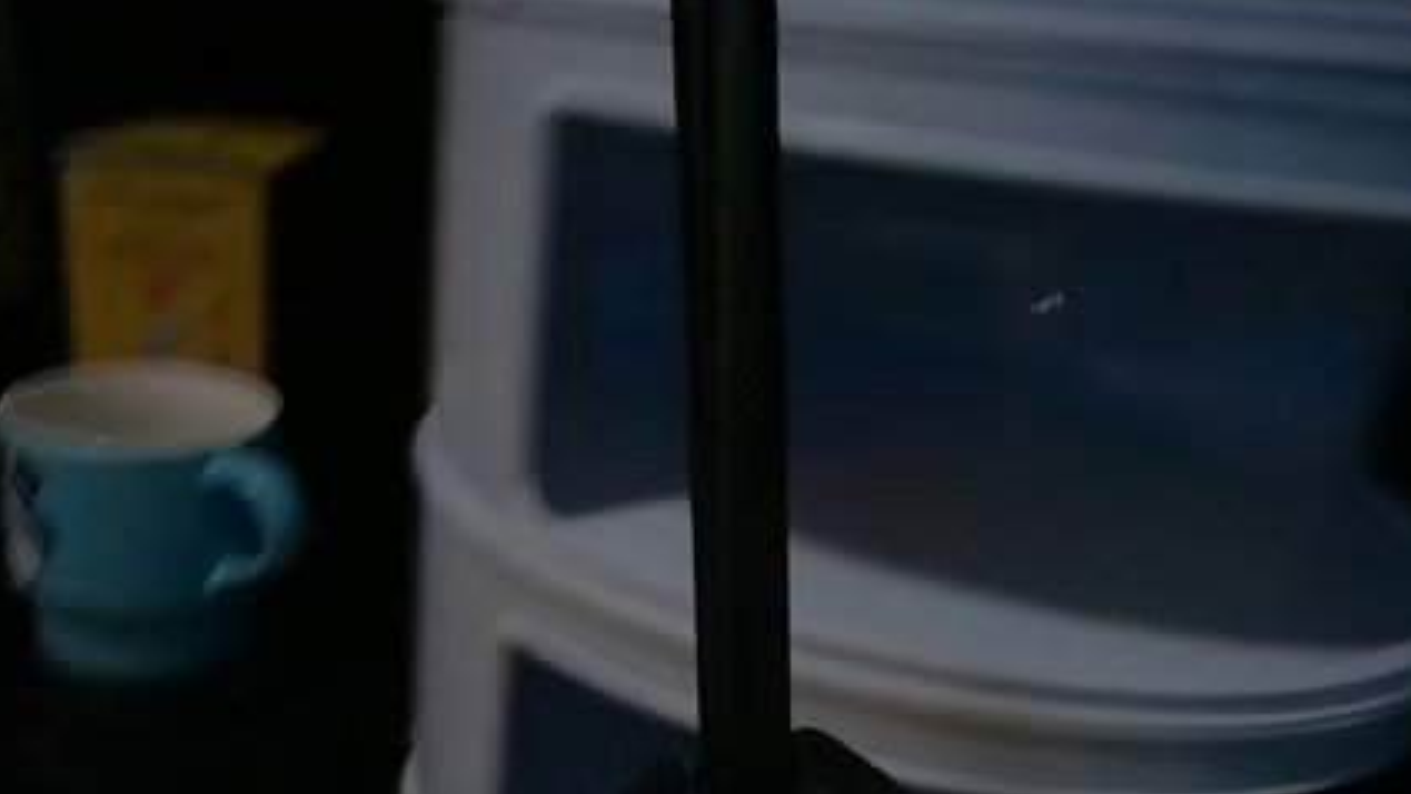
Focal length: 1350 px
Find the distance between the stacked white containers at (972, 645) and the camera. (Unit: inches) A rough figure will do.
10 in
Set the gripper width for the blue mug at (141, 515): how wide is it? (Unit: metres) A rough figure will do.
0.09 m
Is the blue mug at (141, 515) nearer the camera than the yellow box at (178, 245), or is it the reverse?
the blue mug
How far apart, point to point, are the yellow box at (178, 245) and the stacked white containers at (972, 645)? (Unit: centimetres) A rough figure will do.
33 cm
